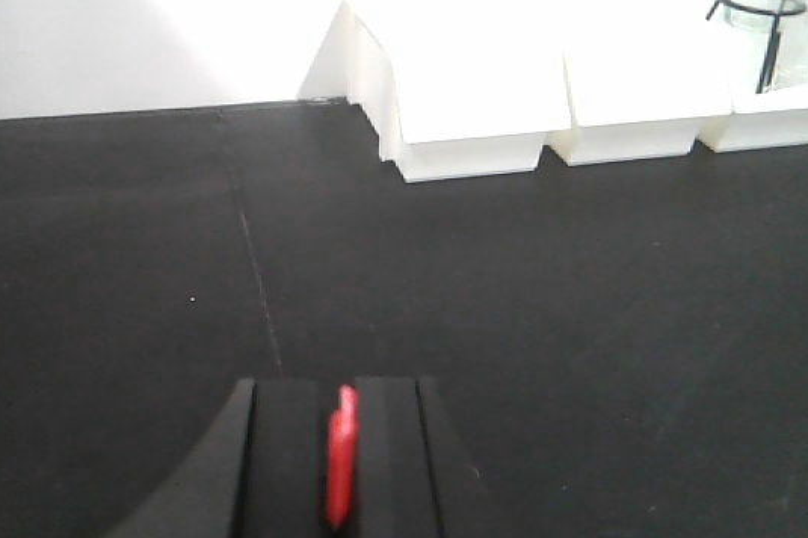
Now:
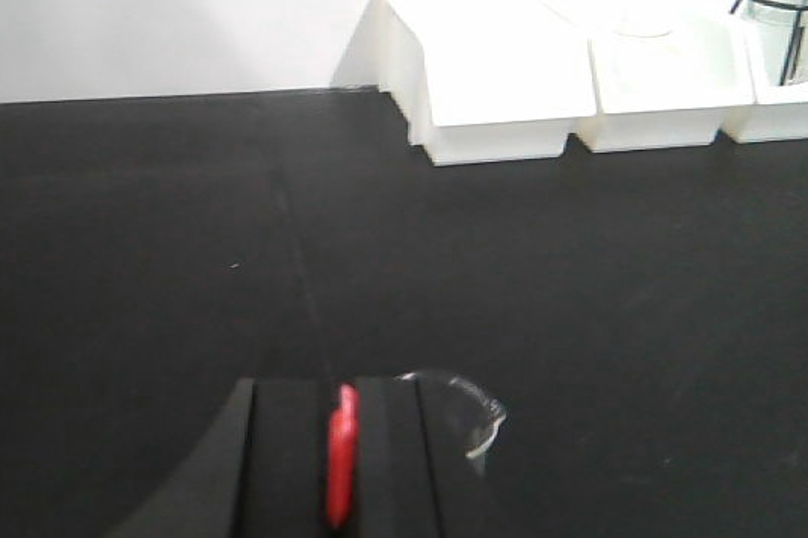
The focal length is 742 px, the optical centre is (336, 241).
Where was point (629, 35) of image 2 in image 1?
[603, 44]
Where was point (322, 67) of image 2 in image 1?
[289, 79]
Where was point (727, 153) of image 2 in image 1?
[705, 163]
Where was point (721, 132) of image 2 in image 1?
[698, 142]
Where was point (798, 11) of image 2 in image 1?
[775, 16]
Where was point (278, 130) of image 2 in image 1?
[242, 147]
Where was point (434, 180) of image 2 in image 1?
[405, 198]
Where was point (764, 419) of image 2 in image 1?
[756, 455]
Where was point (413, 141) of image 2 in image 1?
[383, 156]
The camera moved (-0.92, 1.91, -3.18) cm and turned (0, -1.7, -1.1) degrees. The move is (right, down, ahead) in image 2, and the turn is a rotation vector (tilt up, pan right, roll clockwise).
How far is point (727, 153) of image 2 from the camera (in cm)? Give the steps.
Same point in image 1: (705, 163)
Lens distortion: small
Corrected for the turn = (705, 163) rotated by (0, 1.7, 1.1) degrees = (734, 169)
Parallax in y = 169 − 153 = 16 px
Pixels from centre = 169 − 241 = -72 px
Depth = (focal length × move down − pixels from centre × move ahead) ÷ parallax = (742 × 1.91 − (-72) × (-3.18)) ÷ 16 = (1417.22 − 228.96) ÷ 16 = 1188.26 ÷ 16 = 74.3 cm
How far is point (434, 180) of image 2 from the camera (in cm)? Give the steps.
Same point in image 1: (405, 198)
Lens distortion: small
Corrected for the turn = (405, 198) rotated by (0, 1.7, 1.1) degrees = (428, 199)
Parallax in y = 199 − 180 = 19 px
Pixels from centre = 199 − 241 = -42 px
Depth = (focal length × move down − pixels from centre × move ahead) ÷ parallax = (742 × 1.91 − (-42) × (-3.18)) ÷ 19 = (1417.22 − 133.56) ÷ 19 = 1283.66 ÷ 19 = 67.6 cm
